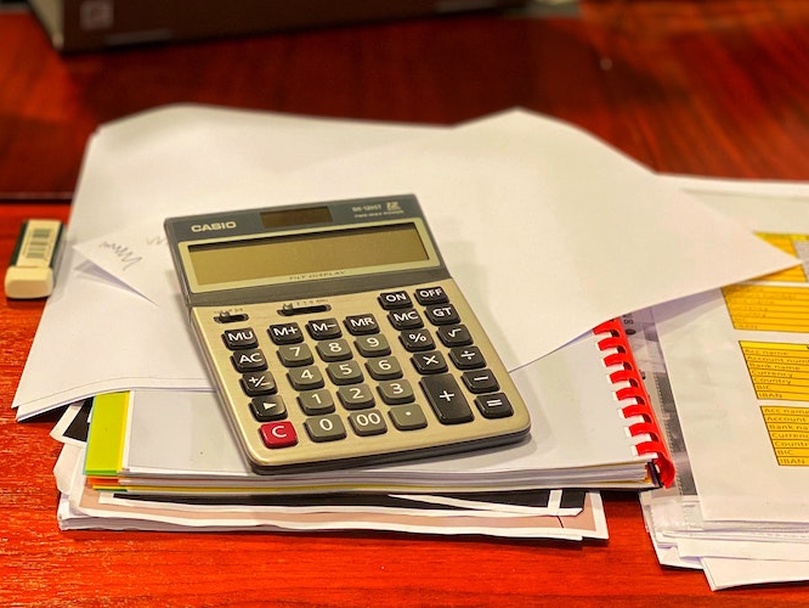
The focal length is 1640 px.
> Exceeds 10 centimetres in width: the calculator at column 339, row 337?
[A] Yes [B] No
A
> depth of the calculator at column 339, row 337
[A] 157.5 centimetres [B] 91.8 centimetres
B
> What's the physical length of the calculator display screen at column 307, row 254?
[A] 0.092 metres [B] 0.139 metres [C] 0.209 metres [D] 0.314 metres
B
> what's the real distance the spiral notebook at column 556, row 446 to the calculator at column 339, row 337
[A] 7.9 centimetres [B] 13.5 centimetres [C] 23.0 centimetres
B
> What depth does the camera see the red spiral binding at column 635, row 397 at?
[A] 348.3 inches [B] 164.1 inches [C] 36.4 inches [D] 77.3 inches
C
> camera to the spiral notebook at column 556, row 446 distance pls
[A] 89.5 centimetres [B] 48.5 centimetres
A
